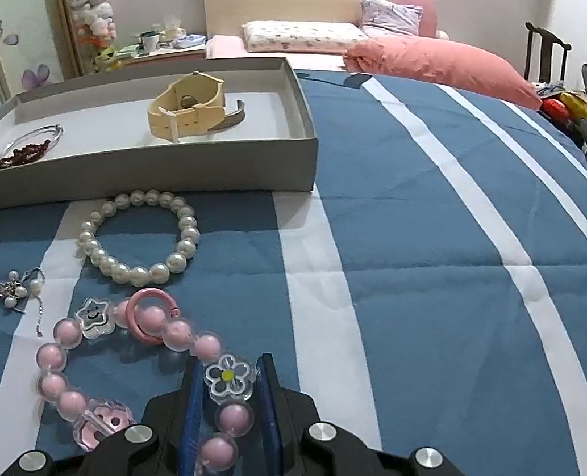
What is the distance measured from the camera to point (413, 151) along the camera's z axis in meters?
0.27

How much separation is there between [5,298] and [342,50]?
184.7 cm

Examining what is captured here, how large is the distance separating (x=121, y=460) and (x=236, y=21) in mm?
2233

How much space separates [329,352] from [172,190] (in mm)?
130

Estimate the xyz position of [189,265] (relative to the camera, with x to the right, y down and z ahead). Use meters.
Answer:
(-0.049, 0.013, 0.161)

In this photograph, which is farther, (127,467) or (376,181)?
(376,181)

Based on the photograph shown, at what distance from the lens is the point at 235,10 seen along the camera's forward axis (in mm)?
1761

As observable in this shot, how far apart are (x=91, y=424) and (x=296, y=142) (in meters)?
0.16

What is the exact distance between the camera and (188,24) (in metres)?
1.80

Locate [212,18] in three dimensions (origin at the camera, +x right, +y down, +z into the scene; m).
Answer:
(-0.410, -1.335, 1.767)

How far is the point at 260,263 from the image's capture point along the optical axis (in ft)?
0.54

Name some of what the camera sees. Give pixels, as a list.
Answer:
- white pearl bracelet (140, 240)
- pink bead bracelet (140, 331)

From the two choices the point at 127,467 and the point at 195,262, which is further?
the point at 195,262

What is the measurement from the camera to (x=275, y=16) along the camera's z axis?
71.47 inches

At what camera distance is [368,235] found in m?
0.18

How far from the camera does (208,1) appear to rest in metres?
1.70

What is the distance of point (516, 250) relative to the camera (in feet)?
0.63

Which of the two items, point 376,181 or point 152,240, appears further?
point 376,181
